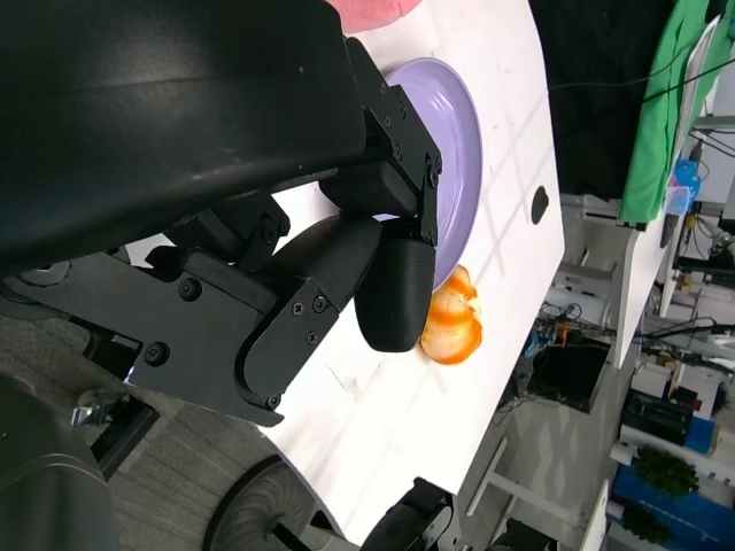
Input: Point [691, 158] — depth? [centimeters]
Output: The camera is 157.3 centimeters from point [691, 158].
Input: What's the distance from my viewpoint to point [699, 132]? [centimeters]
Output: Approximately 149.4 centimeters.
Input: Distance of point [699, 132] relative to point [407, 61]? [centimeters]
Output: Roughly 155.5 centimeters in a straight line.
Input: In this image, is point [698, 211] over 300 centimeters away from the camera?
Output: nope
